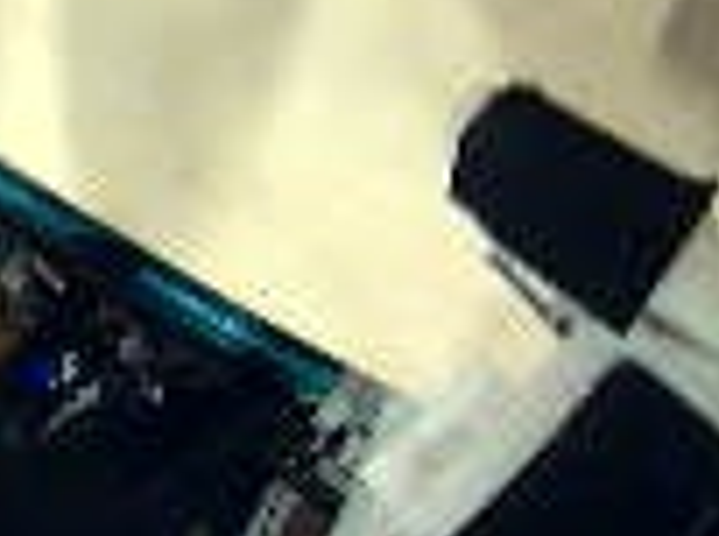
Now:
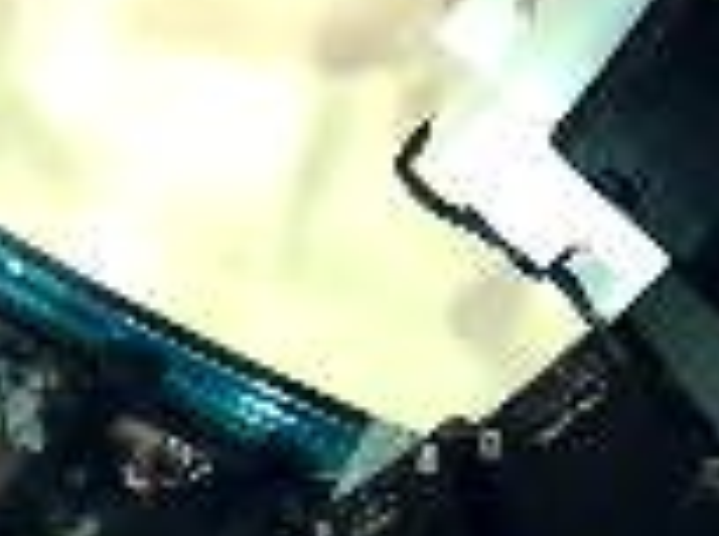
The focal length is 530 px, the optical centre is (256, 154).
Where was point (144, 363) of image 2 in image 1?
[116, 258]
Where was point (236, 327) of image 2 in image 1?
[189, 252]
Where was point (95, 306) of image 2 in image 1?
[50, 207]
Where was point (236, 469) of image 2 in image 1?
[217, 374]
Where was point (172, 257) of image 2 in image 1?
[119, 166]
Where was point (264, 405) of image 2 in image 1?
[239, 317]
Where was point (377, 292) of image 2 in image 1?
[357, 235]
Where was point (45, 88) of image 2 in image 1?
out of view
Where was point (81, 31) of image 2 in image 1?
out of view
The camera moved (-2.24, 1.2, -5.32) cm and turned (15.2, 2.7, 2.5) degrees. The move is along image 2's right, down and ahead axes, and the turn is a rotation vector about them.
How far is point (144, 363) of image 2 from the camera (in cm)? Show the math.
Match in image 1: (116, 258)
Lens distortion: too large to triangulate
Depth ≈ 35.2 cm
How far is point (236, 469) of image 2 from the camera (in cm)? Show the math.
Match in image 1: (217, 374)
Lens distortion: too large to triangulate
Depth ≈ 34.4 cm
